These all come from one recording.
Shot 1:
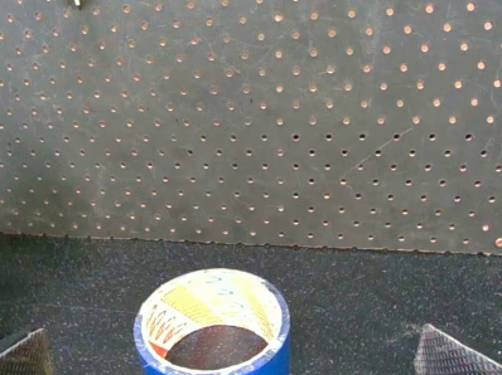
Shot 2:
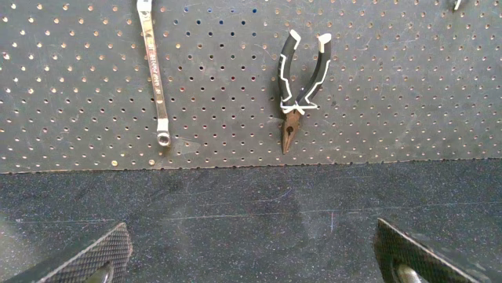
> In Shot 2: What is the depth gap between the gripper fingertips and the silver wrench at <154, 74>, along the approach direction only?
9.0 inches.
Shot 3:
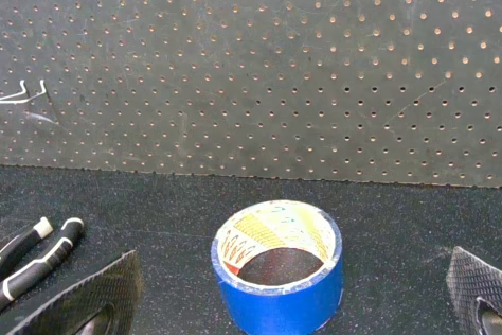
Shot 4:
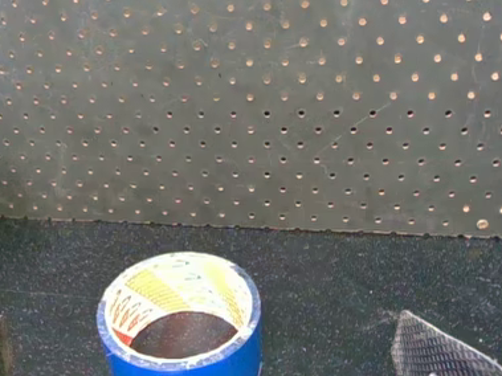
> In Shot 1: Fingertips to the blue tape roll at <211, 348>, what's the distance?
7.8 inches.
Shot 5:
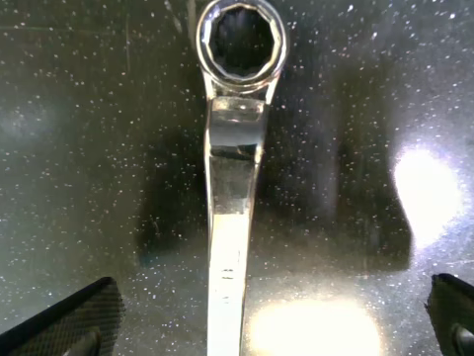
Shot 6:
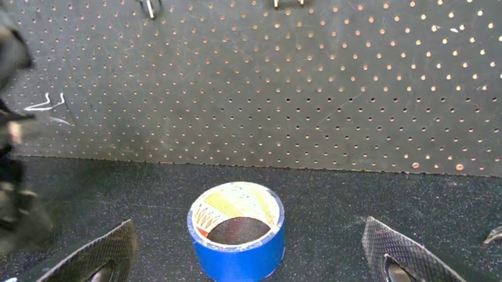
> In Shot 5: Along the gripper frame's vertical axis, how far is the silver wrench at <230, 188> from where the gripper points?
1.3 inches up.
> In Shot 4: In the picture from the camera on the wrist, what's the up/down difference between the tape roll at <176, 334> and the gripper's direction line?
5.8 inches down.
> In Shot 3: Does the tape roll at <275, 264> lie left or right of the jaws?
Left.
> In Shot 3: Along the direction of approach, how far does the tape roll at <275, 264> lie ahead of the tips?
5.3 inches.
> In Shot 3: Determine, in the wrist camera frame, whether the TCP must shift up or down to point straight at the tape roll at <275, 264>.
Down.
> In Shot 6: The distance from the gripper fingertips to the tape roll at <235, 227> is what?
7.9 inches.
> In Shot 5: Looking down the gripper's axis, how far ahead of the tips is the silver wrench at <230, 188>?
0.3 inches.
